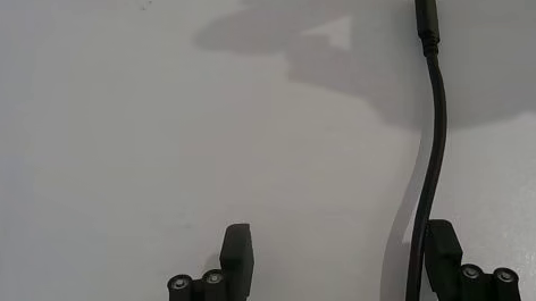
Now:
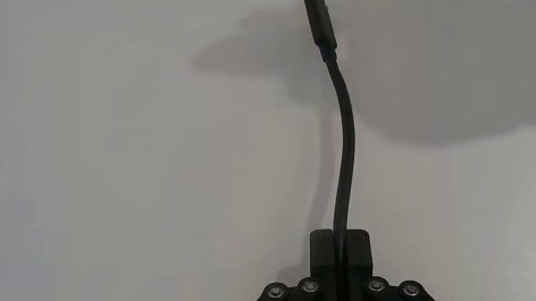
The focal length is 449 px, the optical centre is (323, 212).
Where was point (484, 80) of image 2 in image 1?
[478, 69]
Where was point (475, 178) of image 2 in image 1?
[467, 170]
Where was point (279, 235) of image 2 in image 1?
[268, 228]
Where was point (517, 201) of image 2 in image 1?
[510, 194]
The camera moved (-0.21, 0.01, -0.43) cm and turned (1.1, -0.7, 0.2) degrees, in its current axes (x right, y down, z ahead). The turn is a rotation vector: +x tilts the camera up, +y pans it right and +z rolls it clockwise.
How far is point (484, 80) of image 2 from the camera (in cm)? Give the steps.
Same point in image 1: (478, 69)
Lens distortion: small
Corrected for the turn = (478, 69) rotated by (-1.1, 0.7, -0.2) degrees = (483, 77)
Parallax in y = 77 − 80 = -3 px, too small to triangulate
Depth ≈ 20.3 cm
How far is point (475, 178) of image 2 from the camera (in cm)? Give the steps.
Same point in image 1: (467, 170)
Lens distortion: small
Corrected for the turn = (467, 170) rotated by (-1.1, 0.7, -0.2) degrees = (473, 178)
Parallax in x = 473 − 475 = -2 px, too small to triangulate
Depth ≈ 19.0 cm
